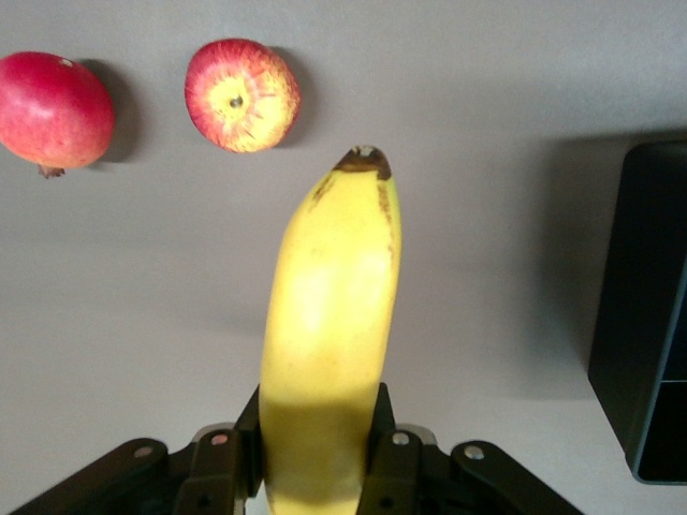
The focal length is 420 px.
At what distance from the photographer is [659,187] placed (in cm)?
27.2

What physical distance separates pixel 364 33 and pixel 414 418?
1.188 ft

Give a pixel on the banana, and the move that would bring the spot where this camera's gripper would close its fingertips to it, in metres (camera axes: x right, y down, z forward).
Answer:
(329,322), offset (0.006, -0.046, -0.054)

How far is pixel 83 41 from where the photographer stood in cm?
31.7

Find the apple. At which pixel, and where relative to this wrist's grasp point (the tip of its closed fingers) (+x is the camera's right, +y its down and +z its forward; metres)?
(242, 96), offset (-0.056, -0.168, 0.099)

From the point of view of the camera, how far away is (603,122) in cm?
30.6

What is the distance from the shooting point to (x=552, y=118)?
307 millimetres

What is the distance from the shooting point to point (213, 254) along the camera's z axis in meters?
0.381

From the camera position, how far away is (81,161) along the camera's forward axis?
0.305 meters

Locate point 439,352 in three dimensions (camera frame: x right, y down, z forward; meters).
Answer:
(0.089, 0.087, 0.399)

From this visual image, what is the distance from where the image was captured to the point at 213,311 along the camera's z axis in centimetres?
40.6

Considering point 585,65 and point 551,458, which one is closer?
point 585,65

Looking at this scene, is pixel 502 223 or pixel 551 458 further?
pixel 551 458

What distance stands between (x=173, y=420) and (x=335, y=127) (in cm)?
37.3

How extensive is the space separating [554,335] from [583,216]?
11.4 centimetres

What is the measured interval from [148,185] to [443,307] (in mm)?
283

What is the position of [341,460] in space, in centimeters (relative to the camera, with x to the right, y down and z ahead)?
(-0.1, 5.8, 12.0)

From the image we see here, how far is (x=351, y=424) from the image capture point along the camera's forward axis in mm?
119

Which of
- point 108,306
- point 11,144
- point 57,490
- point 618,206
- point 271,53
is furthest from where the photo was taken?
point 108,306
